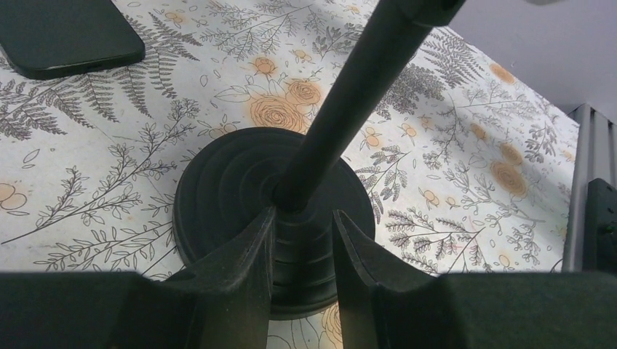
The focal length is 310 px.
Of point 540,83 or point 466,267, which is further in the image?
point 540,83

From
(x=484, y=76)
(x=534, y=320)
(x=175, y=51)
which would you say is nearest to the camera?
(x=534, y=320)

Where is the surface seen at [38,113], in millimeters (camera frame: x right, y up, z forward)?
(-147, 35, 167)

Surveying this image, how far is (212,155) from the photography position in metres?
0.174

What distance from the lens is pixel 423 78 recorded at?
34.2 centimetres

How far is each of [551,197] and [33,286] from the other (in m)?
0.370

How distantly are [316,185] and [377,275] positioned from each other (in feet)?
0.258

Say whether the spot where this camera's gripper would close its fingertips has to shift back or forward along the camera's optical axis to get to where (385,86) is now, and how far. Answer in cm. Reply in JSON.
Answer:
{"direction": "back", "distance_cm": 4.4}

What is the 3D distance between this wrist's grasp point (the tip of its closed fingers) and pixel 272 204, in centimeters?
2.5

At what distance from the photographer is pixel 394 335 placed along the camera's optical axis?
0.184ft

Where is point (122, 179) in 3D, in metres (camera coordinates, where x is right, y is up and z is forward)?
(-0.098, -0.001, 0.163)

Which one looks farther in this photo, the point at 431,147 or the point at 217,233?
the point at 431,147

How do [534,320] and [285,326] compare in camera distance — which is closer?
[534,320]

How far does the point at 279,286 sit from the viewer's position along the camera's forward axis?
149 millimetres

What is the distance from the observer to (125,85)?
7.79 inches

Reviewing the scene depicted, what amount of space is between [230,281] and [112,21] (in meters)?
0.231

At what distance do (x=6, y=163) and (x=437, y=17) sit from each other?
0.194 meters

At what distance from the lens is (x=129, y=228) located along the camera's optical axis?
0.493 ft

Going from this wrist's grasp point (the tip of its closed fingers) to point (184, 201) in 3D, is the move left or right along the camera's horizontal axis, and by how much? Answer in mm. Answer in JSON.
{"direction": "left", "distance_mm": 60}

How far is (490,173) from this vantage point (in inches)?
11.12

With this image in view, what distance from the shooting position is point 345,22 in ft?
1.155

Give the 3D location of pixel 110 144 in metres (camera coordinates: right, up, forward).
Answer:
(-0.111, 0.019, 0.172)

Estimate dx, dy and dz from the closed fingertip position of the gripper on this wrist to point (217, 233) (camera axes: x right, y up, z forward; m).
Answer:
(-0.043, -0.008, 0.002)

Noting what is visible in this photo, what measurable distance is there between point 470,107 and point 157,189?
1.054ft

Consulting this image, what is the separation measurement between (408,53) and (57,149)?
17.5 cm

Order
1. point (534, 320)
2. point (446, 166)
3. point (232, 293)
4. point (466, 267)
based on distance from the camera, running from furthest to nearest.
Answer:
point (446, 166)
point (466, 267)
point (232, 293)
point (534, 320)

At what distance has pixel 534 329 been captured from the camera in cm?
3.1
